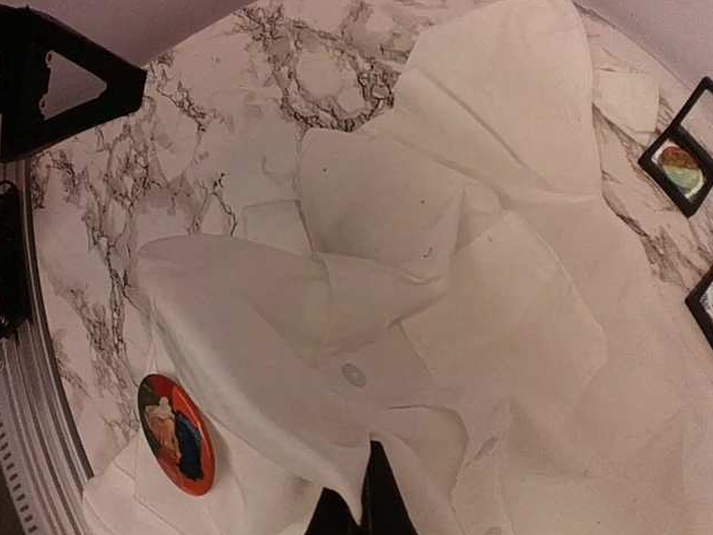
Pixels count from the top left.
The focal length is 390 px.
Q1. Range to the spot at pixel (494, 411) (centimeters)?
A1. 20.2 centimeters.

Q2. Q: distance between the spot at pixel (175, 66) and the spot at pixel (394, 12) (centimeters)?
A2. 26.1 centimeters.

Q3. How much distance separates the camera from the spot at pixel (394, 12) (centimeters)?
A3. 36.9 centimeters.

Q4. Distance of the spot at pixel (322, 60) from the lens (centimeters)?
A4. 35.0 centimeters.

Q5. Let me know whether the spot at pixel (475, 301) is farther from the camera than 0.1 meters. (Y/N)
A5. Y.

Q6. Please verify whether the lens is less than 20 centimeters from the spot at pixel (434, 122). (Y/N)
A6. N.

